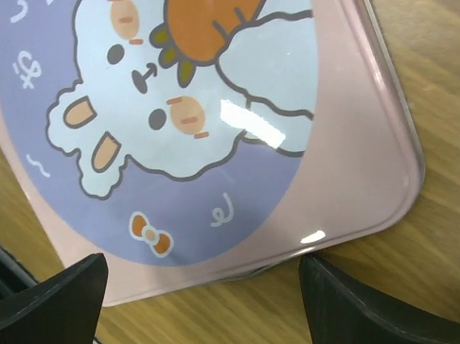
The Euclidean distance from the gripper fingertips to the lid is 0.05 m.
